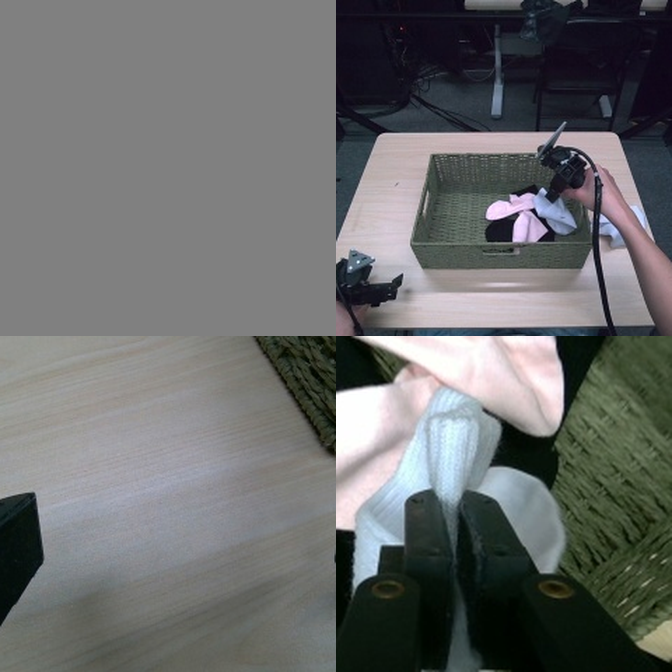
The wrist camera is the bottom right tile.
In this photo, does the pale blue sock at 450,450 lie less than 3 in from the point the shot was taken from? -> no
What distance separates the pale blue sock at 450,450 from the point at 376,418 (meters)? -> About 0.079 m.
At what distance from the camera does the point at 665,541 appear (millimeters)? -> I'd say 213 mm.
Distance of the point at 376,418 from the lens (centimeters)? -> 17.9 cm.
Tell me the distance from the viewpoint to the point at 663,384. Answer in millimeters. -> 232 mm or so.
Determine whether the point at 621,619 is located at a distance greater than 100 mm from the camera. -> yes
